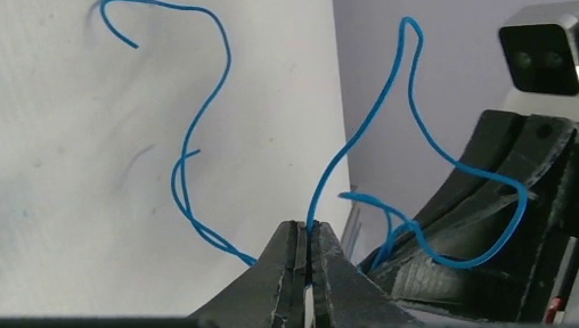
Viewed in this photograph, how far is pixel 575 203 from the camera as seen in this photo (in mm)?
228

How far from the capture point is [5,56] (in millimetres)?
161

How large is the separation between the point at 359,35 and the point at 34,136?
497 mm

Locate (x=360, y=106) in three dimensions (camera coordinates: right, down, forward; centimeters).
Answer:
(9.5, -7.6, 65.4)

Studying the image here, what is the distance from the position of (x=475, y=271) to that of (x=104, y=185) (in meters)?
0.171

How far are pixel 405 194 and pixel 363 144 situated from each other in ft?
0.323

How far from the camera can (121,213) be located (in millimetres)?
219

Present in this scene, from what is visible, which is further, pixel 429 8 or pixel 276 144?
pixel 429 8

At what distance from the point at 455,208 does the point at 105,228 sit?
15.1 cm

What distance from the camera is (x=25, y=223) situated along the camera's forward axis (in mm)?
170

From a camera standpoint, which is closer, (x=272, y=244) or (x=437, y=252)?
(x=272, y=244)

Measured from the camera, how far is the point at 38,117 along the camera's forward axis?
0.174 meters

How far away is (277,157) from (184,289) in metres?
0.164

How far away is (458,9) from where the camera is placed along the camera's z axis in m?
0.575

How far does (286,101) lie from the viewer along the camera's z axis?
0.434 metres

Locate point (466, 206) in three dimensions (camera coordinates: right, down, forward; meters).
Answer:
(0.079, 0.019, 0.217)

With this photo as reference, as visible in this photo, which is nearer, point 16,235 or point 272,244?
point 272,244

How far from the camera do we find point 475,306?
227 millimetres

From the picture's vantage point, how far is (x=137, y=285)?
0.230 m

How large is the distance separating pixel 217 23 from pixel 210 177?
0.093m

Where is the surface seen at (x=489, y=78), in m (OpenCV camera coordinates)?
(0.248, -0.106, 0.599)

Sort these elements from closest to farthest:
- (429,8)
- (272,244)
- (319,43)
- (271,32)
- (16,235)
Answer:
(272,244) → (16,235) → (271,32) → (319,43) → (429,8)

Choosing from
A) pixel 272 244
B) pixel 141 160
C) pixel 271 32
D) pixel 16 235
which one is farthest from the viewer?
pixel 271 32
